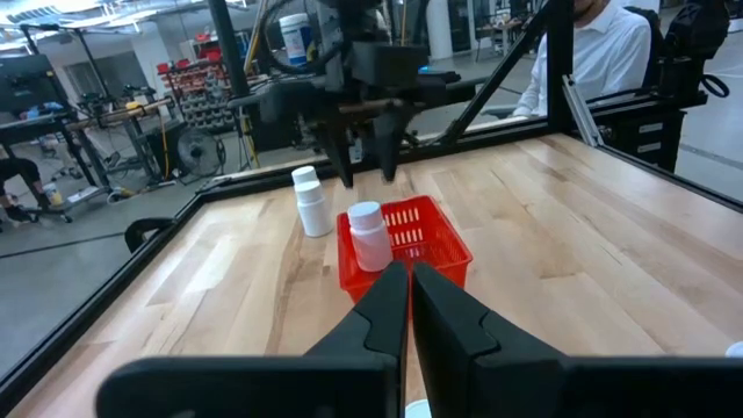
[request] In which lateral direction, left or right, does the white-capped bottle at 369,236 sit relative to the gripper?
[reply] left
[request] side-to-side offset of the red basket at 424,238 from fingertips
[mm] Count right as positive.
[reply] 45
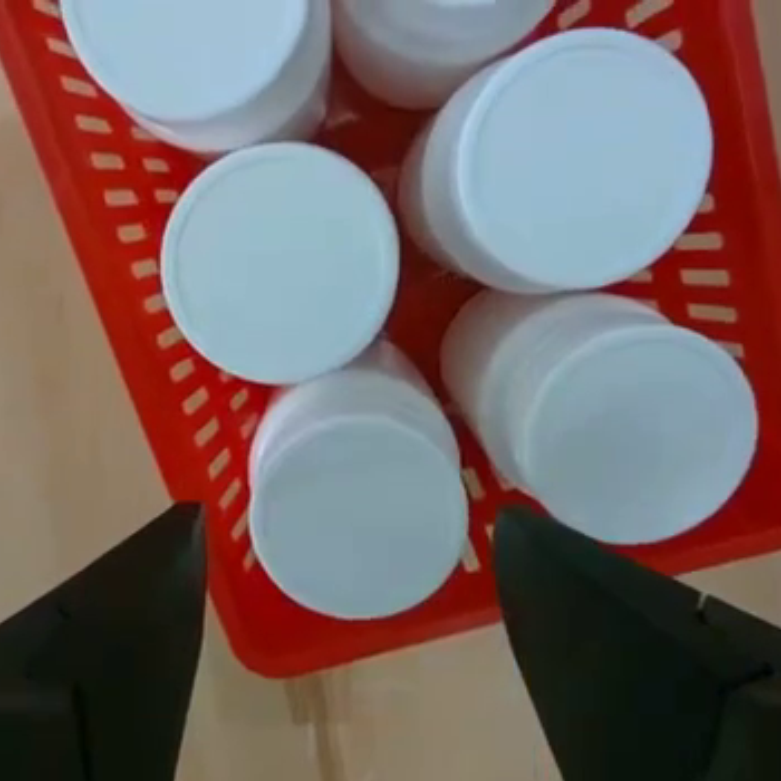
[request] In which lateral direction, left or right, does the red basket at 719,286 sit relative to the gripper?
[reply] right
